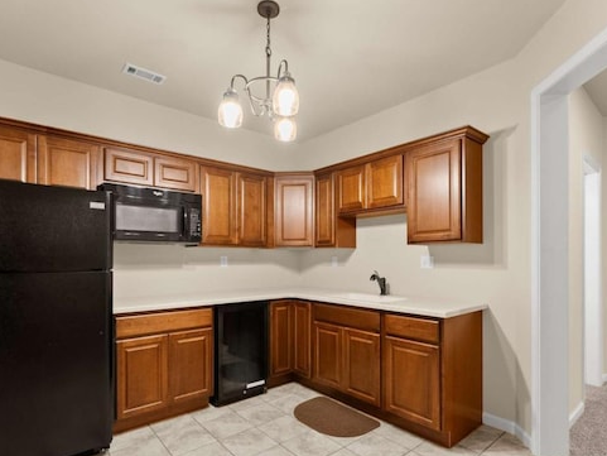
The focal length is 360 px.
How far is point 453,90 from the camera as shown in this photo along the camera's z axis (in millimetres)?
3150

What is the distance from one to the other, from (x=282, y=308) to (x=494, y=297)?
1893mm

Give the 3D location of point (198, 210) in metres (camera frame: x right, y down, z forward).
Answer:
(-0.97, -0.16, 3.31)

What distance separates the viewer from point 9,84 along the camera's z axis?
2.79 metres

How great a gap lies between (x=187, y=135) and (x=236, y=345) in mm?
2216

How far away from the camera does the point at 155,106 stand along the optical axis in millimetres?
3572

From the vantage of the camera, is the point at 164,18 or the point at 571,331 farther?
the point at 571,331

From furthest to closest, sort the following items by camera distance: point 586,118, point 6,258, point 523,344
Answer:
point 586,118, point 523,344, point 6,258

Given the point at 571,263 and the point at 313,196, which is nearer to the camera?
the point at 571,263

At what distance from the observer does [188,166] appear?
3397 millimetres

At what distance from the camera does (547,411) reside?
7.63 ft

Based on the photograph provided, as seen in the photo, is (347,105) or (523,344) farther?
(347,105)

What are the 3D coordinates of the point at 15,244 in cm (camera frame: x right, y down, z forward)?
(-169, 10, 207)

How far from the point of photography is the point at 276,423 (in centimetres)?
274

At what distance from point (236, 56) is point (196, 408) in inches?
113

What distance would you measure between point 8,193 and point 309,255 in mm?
3073

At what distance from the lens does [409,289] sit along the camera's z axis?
11.0 feet

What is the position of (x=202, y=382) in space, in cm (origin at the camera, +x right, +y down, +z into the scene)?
(-86, 132, 297)

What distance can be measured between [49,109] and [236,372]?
274cm

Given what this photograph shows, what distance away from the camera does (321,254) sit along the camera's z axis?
4348 millimetres

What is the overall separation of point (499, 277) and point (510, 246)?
0.81 ft

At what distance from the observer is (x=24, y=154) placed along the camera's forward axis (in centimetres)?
256

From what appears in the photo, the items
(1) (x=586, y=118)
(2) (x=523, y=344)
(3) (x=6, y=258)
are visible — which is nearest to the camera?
(3) (x=6, y=258)
